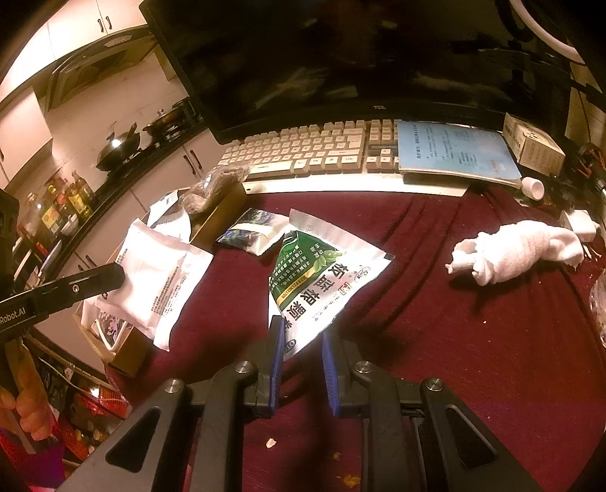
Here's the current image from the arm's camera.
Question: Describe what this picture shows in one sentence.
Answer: Dark gripper jaws reach over a table covered in dark red cloth, with packets, a box, a rolled white cloth, a keyboard and a monitor on it, and a kitchen counter in the background at the left.

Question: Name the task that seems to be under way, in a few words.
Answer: Sorting packets into a box.

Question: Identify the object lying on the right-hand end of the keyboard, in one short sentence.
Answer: It is a blue booklet.

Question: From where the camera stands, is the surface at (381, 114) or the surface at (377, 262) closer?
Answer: the surface at (377, 262)

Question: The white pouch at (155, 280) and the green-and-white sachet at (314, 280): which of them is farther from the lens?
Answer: the white pouch

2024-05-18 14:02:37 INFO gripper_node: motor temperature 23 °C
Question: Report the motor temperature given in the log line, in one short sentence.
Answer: The motor temperature is 23 °C.

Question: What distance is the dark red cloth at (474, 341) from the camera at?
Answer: 0.128 m

